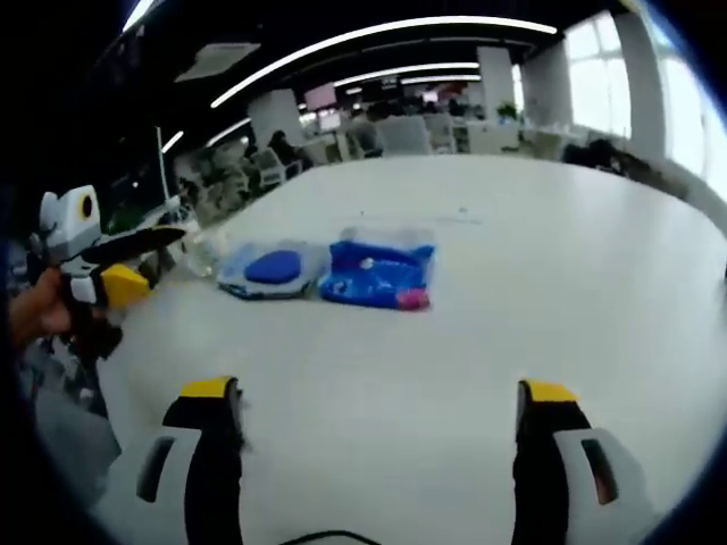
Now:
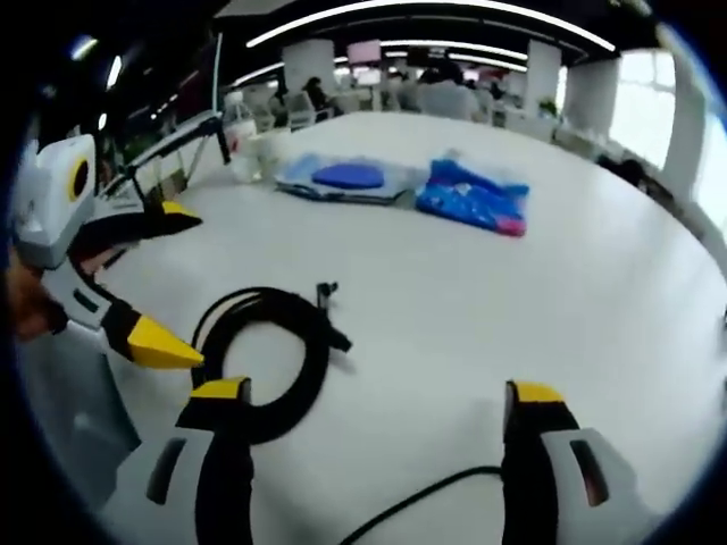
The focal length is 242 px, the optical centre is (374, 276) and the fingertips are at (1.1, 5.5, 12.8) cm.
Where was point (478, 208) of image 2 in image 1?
[378, 287]
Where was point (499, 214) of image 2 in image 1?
[399, 288]
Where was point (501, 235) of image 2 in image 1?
[403, 311]
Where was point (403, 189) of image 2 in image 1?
[309, 279]
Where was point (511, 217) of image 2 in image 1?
[412, 289]
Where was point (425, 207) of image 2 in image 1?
[328, 295]
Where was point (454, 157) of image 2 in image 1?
[351, 235]
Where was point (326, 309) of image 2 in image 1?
[238, 412]
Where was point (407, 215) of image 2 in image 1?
[314, 306]
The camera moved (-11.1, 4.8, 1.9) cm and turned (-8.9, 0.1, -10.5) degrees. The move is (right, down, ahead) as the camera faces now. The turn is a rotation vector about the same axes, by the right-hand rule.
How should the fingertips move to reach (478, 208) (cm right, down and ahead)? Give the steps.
Match in image 1: (378, 287)
Lens distortion: too large to triangulate
Estimated depth ≈ 24.8 cm
Right of the camera ≈ 11.8 cm
Down from the camera ≈ -7.7 cm
Offset = (right, down, depth) - fingertips = (11.8, -7.7, 24.8) - (1.1, 5.5, 12.8) = (10.7, -13.2, 12.0) cm
If I closed now, would that point be between the fingertips? no
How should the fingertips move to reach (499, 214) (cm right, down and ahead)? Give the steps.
Match in image 1: (399, 288)
Lens distortion: too large to triangulate
Estimated depth ≈ 24.0 cm
Right of the camera ≈ 14.0 cm
Down from the camera ≈ -7.1 cm
Offset = (right, down, depth) - fingertips = (14.0, -7.1, 24.0) - (1.1, 5.5, 12.8) = (12.9, -12.6, 11.2) cm
If I closed now, would that point be between the fingertips? no
